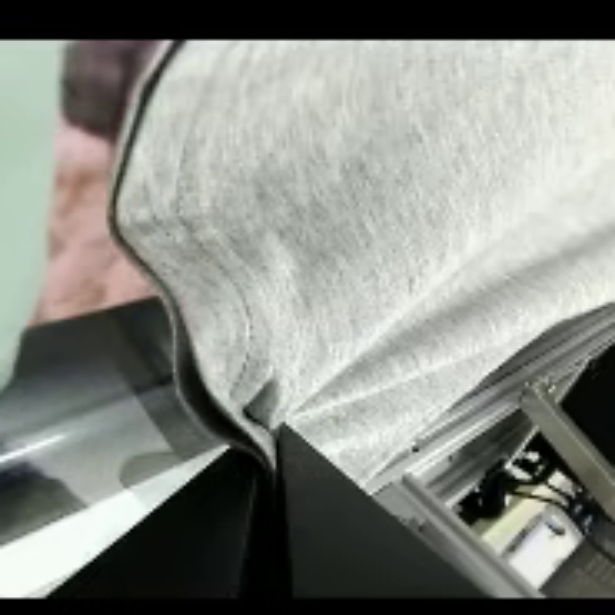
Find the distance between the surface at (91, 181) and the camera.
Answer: I'd say 17.4 cm.
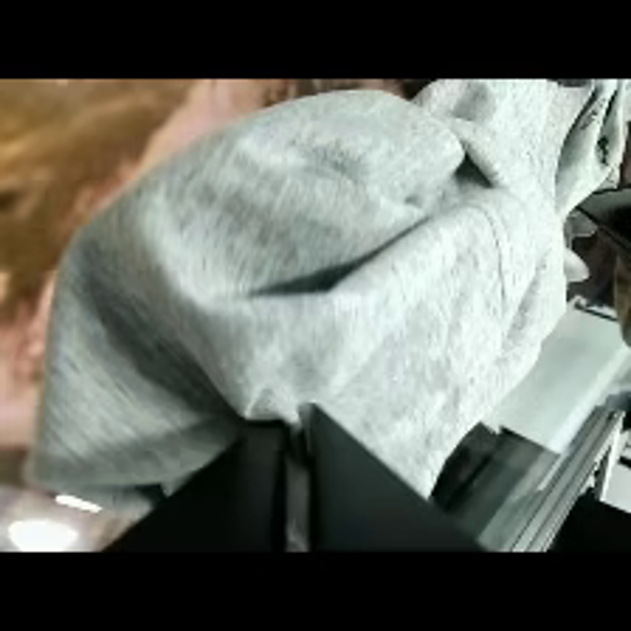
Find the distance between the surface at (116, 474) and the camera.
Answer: I'd say 13.5 cm.
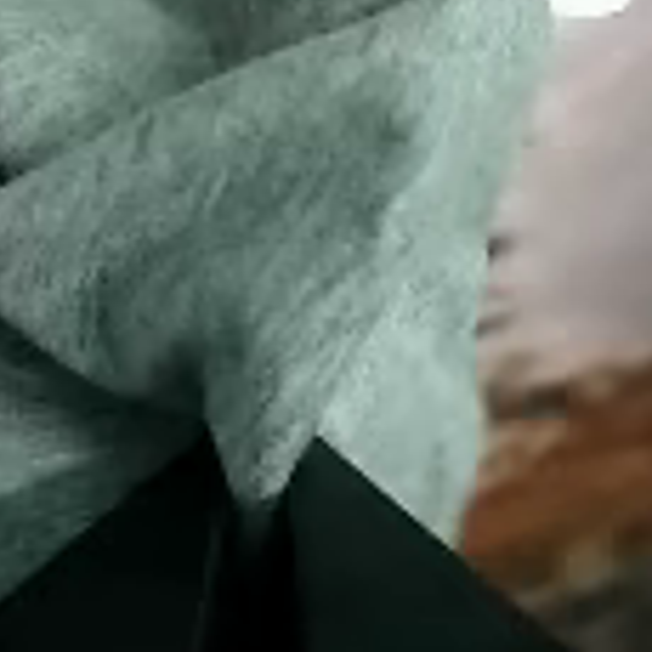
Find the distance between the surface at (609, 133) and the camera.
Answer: I'd say 30.6 cm.
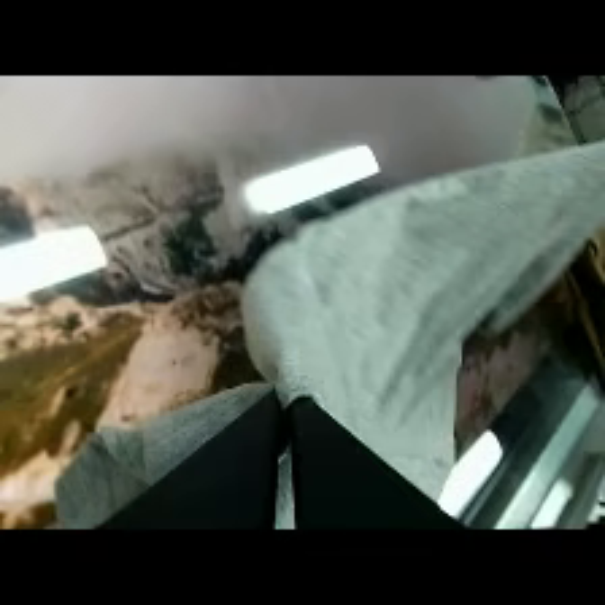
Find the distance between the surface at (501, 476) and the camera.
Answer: I'd say 68.7 cm.
